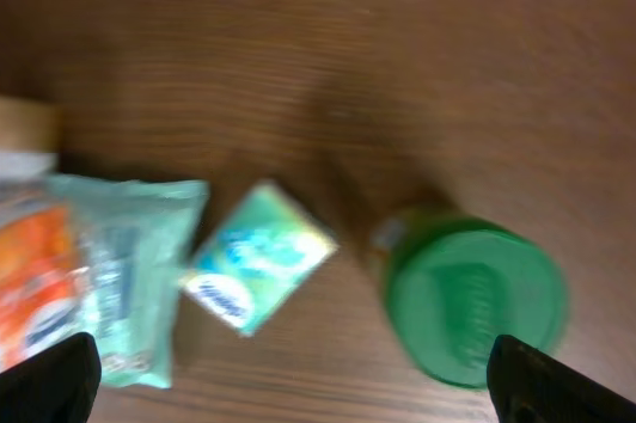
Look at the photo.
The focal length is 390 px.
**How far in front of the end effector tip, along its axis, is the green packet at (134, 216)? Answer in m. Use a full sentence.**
The along-axis distance from the fingertips to the green packet at (134, 216) works out to 0.116 m.

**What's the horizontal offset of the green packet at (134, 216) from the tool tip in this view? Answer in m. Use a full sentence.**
To be in line with the green packet at (134, 216), the fingertips should slide 0.084 m left.

